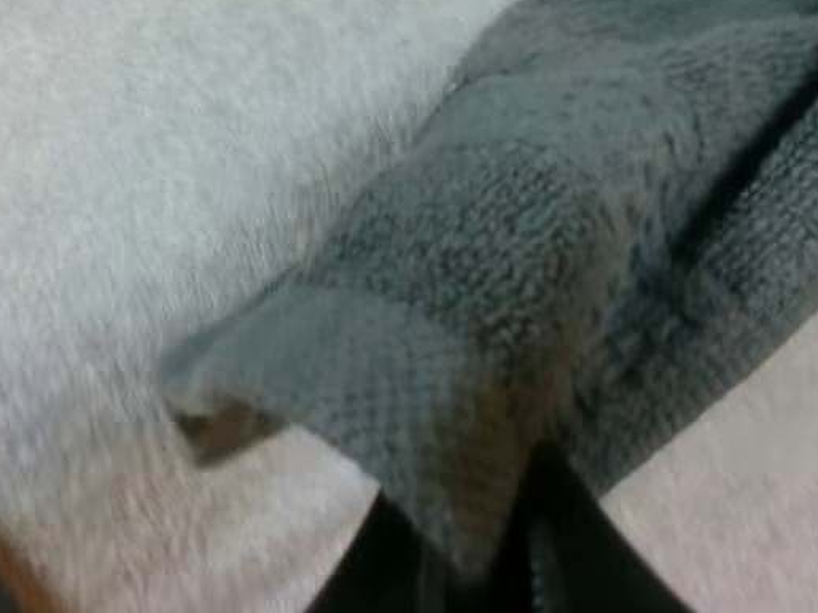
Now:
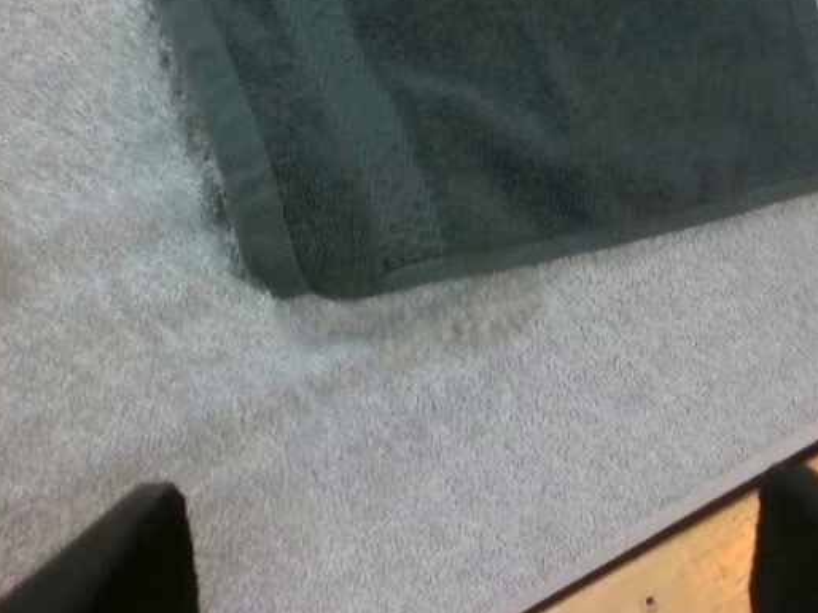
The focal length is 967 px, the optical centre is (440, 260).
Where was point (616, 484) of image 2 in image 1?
out of view
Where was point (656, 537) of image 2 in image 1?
out of view
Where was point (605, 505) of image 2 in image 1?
out of view
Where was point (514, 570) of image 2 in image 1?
out of view
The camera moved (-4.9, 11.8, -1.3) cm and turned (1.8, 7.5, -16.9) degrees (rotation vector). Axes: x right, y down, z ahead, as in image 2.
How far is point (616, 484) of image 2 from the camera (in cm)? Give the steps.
Match in image 1: out of view, so can't triangulate
Depth by eye ≈ 37.0 cm
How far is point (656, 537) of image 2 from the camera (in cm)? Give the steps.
Match in image 1: out of view, so can't triangulate
Depth by eye ≈ 36.9 cm
